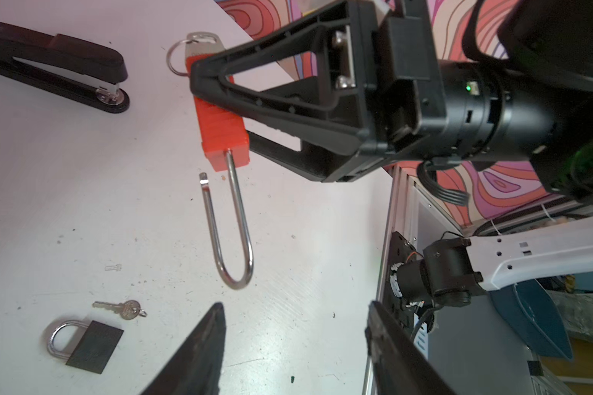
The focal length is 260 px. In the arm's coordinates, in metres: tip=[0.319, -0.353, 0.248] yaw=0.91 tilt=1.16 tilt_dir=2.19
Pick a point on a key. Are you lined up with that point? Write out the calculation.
Key: pixel (121, 308)
Spot straight below the gripper: (163, 348)
Offset right in the picture ≈ -0.046 m
Offset up in the picture ≈ 0.030 m
Picture right, in the arm's axes = (cos(yaw), sin(yaw)) = (cos(0.91), sin(0.91)) = (0.614, 0.790)
Picture up, in the arm's axes = (-sin(yaw), cos(yaw)) = (-0.790, 0.614)
Move = offset right × picture right + offset up × picture up = -0.046 × (0.614, 0.790) + 0.030 × (-0.790, 0.614) = (-0.052, -0.018) m
Goal = tip + move = (0.319, -0.353) + (-0.052, -0.018) = (0.267, -0.371) m
Distance to move = √((-0.052)² + (-0.018)²) = 0.055 m
Lined up (within 0.02 m)? 0.055 ≥ 0.02, so no
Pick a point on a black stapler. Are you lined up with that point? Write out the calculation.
Black stapler: pixel (35, 60)
Spot straight below the gripper: (163, 348)
Offset right in the picture ≈ -0.199 m
Offset up in the picture ≈ 0.236 m
Picture right, in the arm's axes = (cos(yaw), sin(yaw)) = (cos(0.91), sin(0.91)) = (0.614, 0.790)
Picture up, in the arm's axes = (-sin(yaw), cos(yaw)) = (-0.790, 0.614)
Move = offset right × picture right + offset up × picture up = -0.199 × (0.614, 0.790) + 0.236 × (-0.790, 0.614) = (-0.309, -0.012) m
Goal = tip + move = (0.319, -0.353) + (-0.309, -0.012) = (0.010, -0.365) m
Distance to move = √((-0.309)² + (-0.012)²) = 0.309 m
Lined up (within 0.02 m)? 0.309 ≥ 0.02, so no
